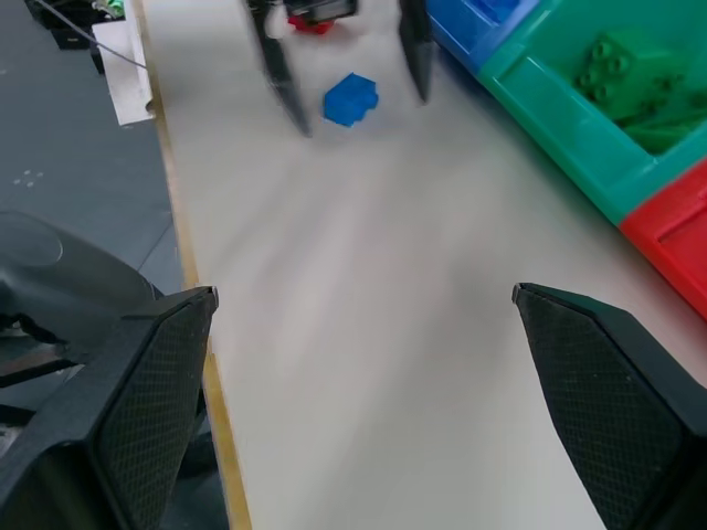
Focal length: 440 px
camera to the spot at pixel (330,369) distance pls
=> About 18.5 cm from the camera.
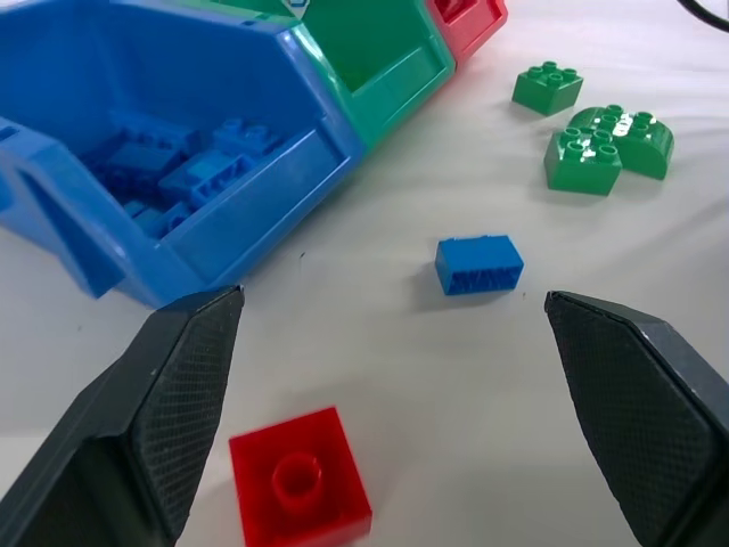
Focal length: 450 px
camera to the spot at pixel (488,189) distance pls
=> About 25.3 cm from the camera.
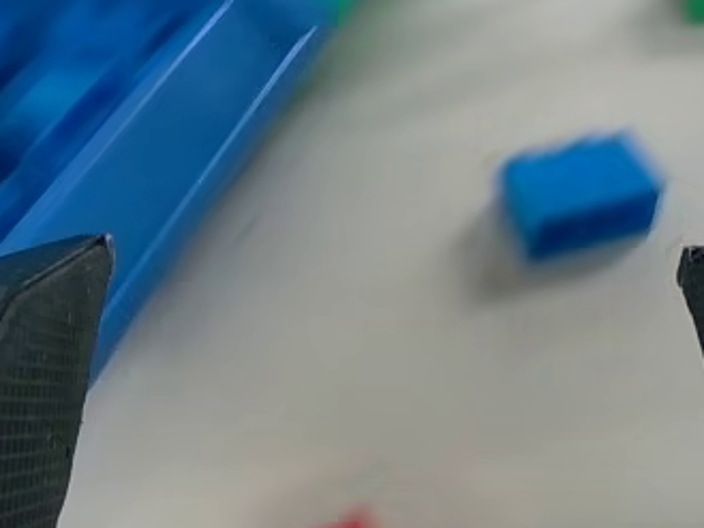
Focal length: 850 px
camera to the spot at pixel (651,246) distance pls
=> About 19.6 cm from the camera.
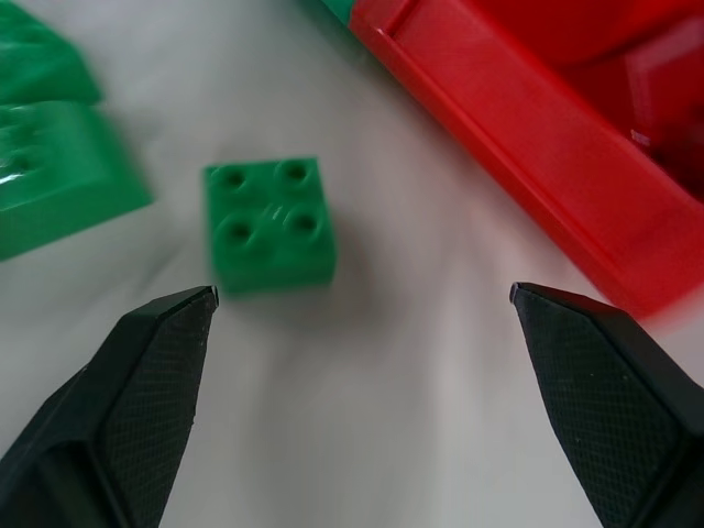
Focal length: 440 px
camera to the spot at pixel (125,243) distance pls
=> About 13.1 cm from the camera.
